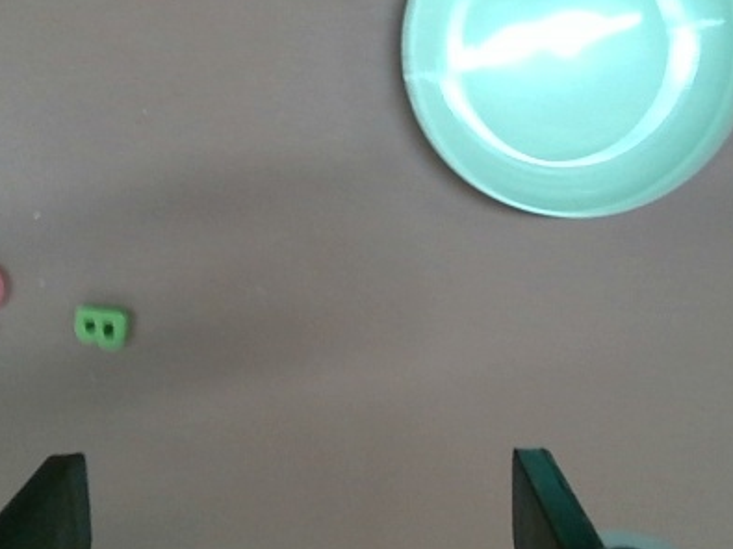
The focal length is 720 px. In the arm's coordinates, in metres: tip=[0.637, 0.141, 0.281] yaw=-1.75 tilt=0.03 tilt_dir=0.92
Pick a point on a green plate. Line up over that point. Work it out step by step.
Green plate: at (579, 36)
Where the gripper would land: (338, 248)
Offset right in the image ≈ 0.147 m
Offset up in the image ≈ 0.129 m
Image right, in the arm's axes = (cos(yaw), sin(yaw)) = (cos(-1.75), sin(-1.75)) = (-0.178, -0.984)
Image up, in the arm's axes = (-sin(yaw), cos(yaw)) = (0.984, -0.178)
Move = offset right × image right + offset up × image up = 0.147 × (-0.178, -0.984) + 0.129 × (0.984, -0.178) = (0.101, -0.168) m
Goal = tip + move = (0.637, 0.141) + (0.101, -0.168) = (0.738, -0.027) m
Distance to move = √(0.101² + (-0.168)²) = 0.196 m
Lined up already (within 0.02 m)? 0.196 ≥ 0.02, so no
